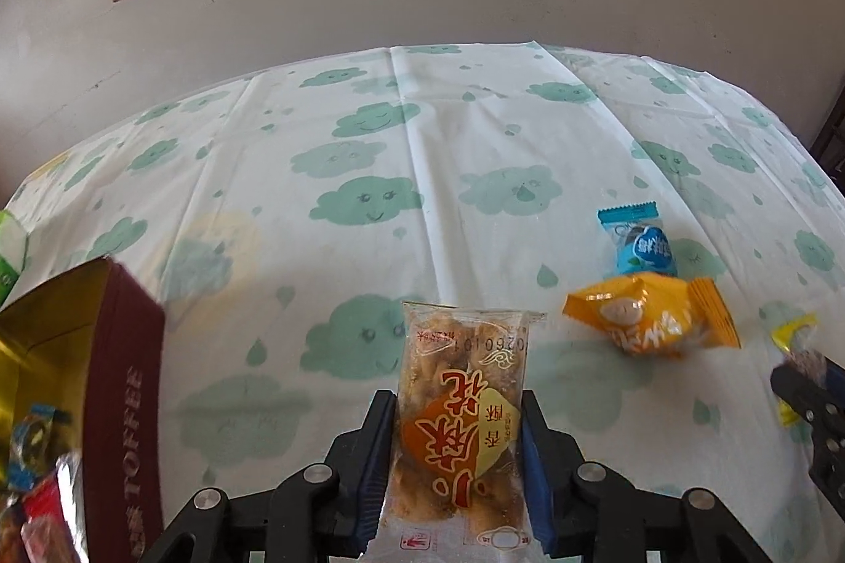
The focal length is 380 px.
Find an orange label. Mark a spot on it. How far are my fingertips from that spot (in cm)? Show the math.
Where the fingertips would meet: pixel (455, 404), depth ≈ 13.1 cm
Orange label: pixel (466, 429), depth ≈ 10.2 cm
Forward = object depth - fingertip depth = 10.2 - 13.1 = -2.9 cm
Right of the fingertips ≈ 0.3 cm
Down from the fingertips ≈ 0.0 cm
Total distance = √(forward² + right² + down²) = √((-2.9)² + 0.3² + 0.0²) = 2.9 cm
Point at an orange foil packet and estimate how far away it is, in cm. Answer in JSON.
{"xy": [650, 312], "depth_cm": 14.6}
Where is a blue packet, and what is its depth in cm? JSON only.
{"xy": [640, 243], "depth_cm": 17.6}
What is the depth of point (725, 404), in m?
0.152
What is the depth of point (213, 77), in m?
0.800
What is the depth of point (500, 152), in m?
0.248
